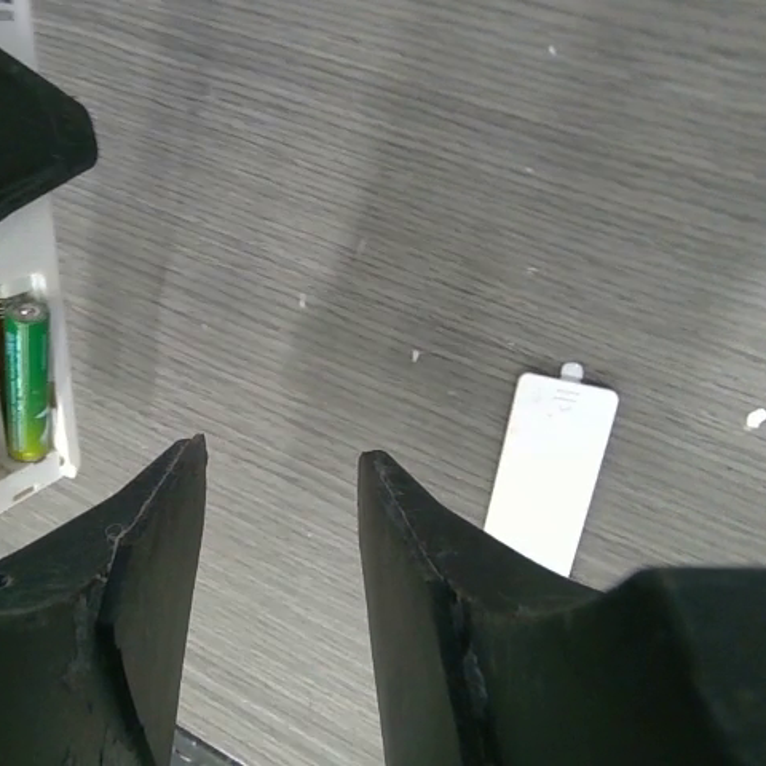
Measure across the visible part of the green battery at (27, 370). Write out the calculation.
Real span: about 4.1 cm
Opposite edges: (27, 299), (27, 461)
Span in pixels = 461 - 299 = 162 px
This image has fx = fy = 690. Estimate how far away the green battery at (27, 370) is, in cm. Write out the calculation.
Distance from the camera = focal length * real span / span in pixels = 690 * 4.1 / 162 = 17.5 cm
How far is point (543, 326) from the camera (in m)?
0.171
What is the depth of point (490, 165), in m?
0.165
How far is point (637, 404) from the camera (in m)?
0.168
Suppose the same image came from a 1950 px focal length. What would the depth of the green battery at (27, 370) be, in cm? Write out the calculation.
Distance from the camera = focal length * real span / span in pixels = 1950 * 4.1 / 162 = 49.4 cm
